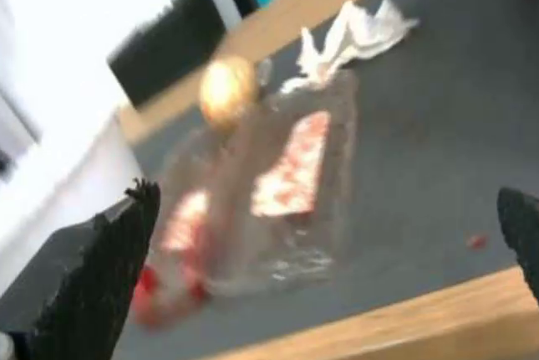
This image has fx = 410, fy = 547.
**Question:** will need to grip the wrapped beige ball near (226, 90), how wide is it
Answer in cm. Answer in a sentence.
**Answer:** The wrapped beige ball near (226, 90) is approximately 7.3 cm in width.

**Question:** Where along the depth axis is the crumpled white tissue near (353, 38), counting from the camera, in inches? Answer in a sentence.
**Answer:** The range from the camera to the crumpled white tissue near (353, 38) is 16.6 in.

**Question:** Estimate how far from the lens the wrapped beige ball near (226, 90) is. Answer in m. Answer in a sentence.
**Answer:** Along the camera's viewing axis, the wrapped beige ball near (226, 90) is 0.476 m out.

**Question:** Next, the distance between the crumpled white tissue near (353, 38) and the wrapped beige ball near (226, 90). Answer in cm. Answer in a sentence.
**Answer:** As the crow flies, the crumpled white tissue near (353, 38) to the wrapped beige ball near (226, 90) is 15.3 cm.

